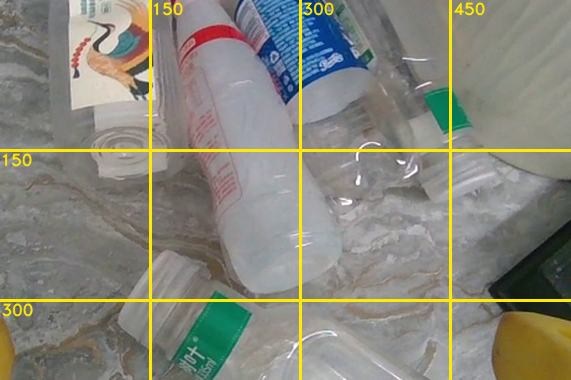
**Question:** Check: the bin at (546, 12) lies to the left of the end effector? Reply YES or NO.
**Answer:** NO

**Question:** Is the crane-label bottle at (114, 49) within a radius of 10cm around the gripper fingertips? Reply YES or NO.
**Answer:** NO

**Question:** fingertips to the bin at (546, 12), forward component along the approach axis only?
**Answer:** ~18.9cm

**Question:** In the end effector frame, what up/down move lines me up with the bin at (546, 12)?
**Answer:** up 3.4cm

